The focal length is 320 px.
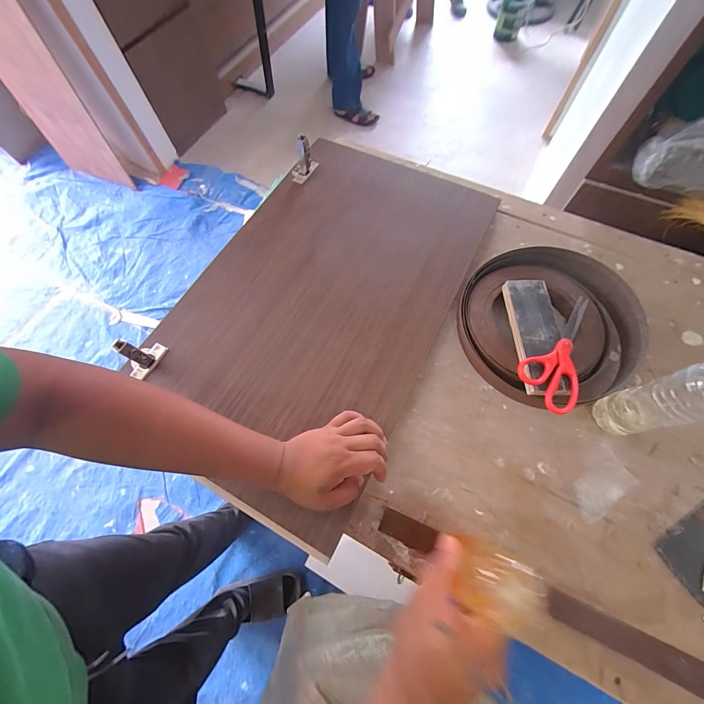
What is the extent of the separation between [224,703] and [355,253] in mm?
1273

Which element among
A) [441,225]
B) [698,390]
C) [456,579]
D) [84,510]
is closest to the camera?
[456,579]

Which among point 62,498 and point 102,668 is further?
point 62,498

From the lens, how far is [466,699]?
238mm

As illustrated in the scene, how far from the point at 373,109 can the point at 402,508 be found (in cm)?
214.3

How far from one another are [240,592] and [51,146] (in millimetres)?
2370

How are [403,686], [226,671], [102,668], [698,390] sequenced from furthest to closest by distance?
[226,671] > [102,668] > [698,390] > [403,686]

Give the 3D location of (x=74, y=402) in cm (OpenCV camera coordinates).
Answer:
(-24.8, 4.5, 28.4)

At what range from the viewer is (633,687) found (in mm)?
347

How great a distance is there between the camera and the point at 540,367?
426mm

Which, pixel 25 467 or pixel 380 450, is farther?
pixel 25 467

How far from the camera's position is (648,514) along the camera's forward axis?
1.312 ft

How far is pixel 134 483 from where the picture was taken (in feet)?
3.74

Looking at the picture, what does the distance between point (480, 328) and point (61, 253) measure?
6.551ft

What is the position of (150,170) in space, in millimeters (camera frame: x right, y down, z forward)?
(-1124, -1007, 1759)

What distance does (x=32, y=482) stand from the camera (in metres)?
1.15

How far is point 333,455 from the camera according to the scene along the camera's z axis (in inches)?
13.86

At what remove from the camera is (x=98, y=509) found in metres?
1.10

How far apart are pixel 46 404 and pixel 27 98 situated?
2.08 metres

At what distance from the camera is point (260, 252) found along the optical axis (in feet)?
1.86

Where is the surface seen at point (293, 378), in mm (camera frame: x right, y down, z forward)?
(-84, 39, 458)

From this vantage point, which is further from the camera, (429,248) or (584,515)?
(429,248)

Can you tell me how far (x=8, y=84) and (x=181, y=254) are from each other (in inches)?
39.28
